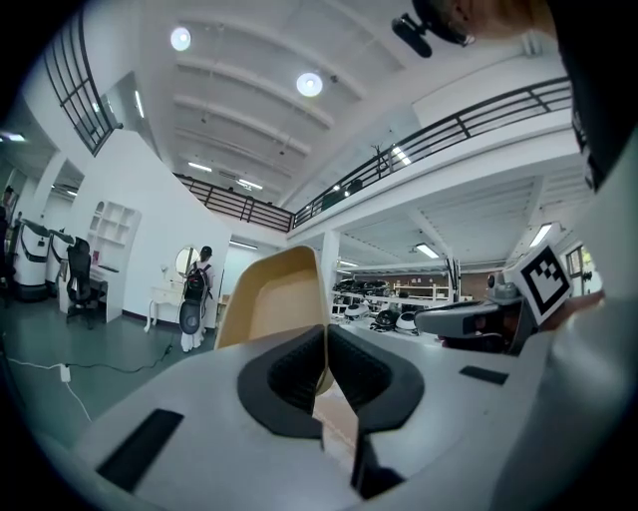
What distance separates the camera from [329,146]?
4285 mm

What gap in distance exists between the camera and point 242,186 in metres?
6.850

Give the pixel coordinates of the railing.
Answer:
(469,126)

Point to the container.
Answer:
(270, 299)

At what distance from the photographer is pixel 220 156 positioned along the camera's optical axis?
17.228ft

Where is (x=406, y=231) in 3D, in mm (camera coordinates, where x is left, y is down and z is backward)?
(-1894, -518, -3148)

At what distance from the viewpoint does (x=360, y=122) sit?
126.44 inches

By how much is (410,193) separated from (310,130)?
15.937 ft

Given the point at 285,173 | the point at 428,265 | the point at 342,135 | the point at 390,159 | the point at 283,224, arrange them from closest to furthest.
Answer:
the point at 428,265 → the point at 390,159 → the point at 342,135 → the point at 283,224 → the point at 285,173

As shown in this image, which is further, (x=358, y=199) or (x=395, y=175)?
(x=358, y=199)

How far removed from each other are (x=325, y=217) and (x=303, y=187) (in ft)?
10.890

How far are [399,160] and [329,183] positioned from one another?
4.620 m

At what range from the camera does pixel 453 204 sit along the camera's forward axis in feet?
6.174

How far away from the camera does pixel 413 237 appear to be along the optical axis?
3.375 metres

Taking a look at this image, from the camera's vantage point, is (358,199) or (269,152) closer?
(358,199)

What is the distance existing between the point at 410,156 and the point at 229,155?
6894 millimetres

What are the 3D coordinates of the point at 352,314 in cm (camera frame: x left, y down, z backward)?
(-45.9, 94.5, -221.2)

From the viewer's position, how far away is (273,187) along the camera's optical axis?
7.204 metres

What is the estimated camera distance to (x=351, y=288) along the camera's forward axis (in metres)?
2.432
